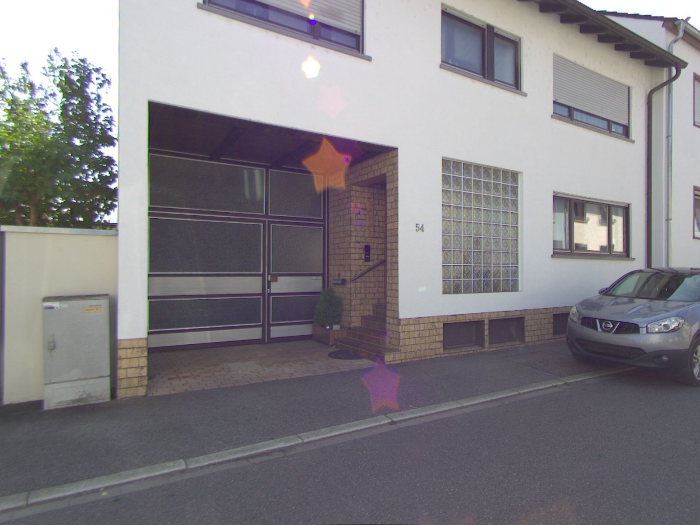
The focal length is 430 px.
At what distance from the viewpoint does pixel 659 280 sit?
7.55 meters

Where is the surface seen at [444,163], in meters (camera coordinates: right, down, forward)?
(1.67, -1.68, 7.53)

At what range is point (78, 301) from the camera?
472 cm

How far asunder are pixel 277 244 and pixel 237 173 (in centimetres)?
147

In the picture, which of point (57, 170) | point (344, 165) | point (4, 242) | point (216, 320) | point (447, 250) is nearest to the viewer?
point (4, 242)

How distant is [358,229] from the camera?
27.1 ft

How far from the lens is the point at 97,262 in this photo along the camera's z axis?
5167 mm

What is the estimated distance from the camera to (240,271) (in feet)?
26.6

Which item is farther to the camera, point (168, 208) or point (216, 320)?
point (216, 320)

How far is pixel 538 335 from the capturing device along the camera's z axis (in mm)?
8537

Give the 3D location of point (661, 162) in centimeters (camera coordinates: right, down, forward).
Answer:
(791, -245, 1060)

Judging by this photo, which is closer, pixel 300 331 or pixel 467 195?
pixel 467 195

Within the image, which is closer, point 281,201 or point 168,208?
point 168,208

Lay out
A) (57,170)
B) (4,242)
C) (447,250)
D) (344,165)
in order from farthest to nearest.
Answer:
(344,165), (447,250), (57,170), (4,242)

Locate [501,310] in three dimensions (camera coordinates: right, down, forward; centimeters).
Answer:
(286, 88, 799)

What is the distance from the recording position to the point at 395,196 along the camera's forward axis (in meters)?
6.81

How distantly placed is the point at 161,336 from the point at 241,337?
1.35 metres

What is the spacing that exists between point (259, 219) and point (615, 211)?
8723 mm

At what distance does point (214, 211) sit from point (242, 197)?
1.89 feet

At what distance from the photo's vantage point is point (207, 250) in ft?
25.6

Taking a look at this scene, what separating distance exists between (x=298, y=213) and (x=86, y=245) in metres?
4.14

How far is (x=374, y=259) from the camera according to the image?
8.42 metres

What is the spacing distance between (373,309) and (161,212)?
13.4 ft
